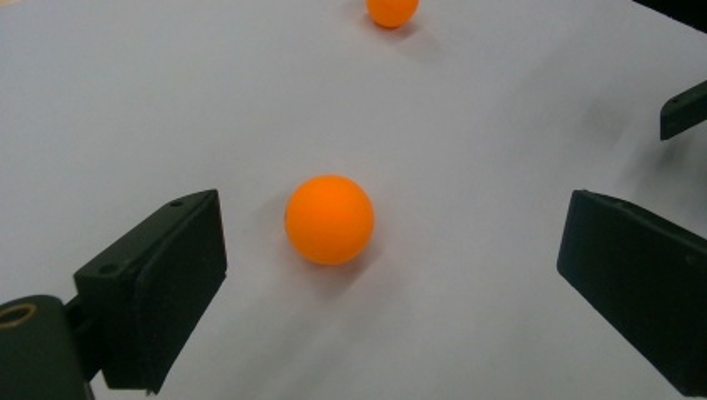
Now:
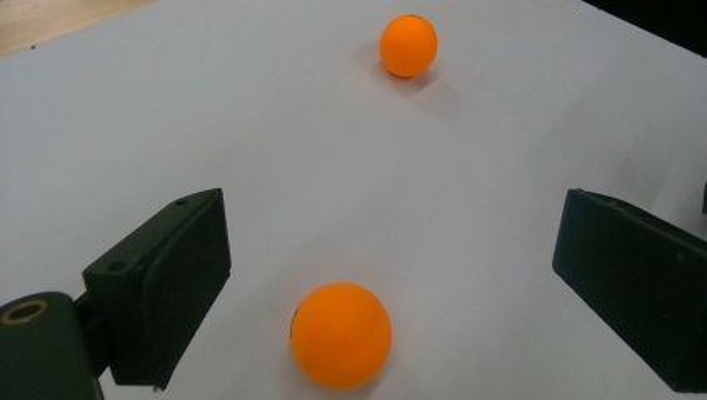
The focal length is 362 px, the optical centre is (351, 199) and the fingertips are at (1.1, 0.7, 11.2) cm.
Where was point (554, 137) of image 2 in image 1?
[527, 81]
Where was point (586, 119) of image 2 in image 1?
[557, 66]
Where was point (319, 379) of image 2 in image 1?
[312, 255]
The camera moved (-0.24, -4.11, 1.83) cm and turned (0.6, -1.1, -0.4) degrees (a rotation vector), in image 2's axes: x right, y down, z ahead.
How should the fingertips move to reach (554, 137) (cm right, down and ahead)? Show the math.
Same point in image 1: (527, 81)
Lens distortion: small
Without the rotation = (527, 81) rotated by (-0.6, 1.1, 0.4) degrees = (536, 85)
Parallax in y = 85 - 137 = -52 px
Pixels from centre = 85 - 199 = -114 px
Depth = (focal length * move down - pixels from centre * move ahead) / parallax = (362 * (-4.11) - (-114) * 1.83) / (-52) = (-1487.82 - (-208.62)) / (-52) = -1279.2 / (-52) = 24.6 cm
Right of the camera = (x - centre x) * depth / focal length = (554 - 351) * 24.6 / 362 = 13.8 cm
Down from the camera = (y - centre y) * depth / focal length = (137 - 199) * 24.6 / 362 = -4.2 cm
From the fingertips = (right, down, depth) - fingertips = (13.8, -4.2, 24.6) - (1.1, 0.7, 11.2) = (12.7, -4.9, 13.4) cm
Between the fingers? no
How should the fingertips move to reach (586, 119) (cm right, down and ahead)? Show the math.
Same point in image 1: (557, 66)
Lens distortion: small
Without the rotation = (557, 66) rotated by (-0.6, 1.1, 0.4) degrees = (566, 70)
Parallax in y = 70 - 119 = -49 px
Pixels from centre = 70 - 199 = -129 px
Depth = (focal length * move down - pixels from centre * move ahead) / parallax = (362 * (-4.11) - (-129) * 1.83) / (-49) = (-1487.82 - (-236.07)) / (-49) = -1251.75 / (-49) = 25.5 cm
Right of the camera: about 16.7 cm
Down from the camera: about -5.7 cm
From the fingertips = (right, down, depth) - fingertips = (16.7, -5.7, 25.5) - (1.1, 0.7, 11.2) = (15.6, -6.4, 14.3) cm
Between the fingers? no
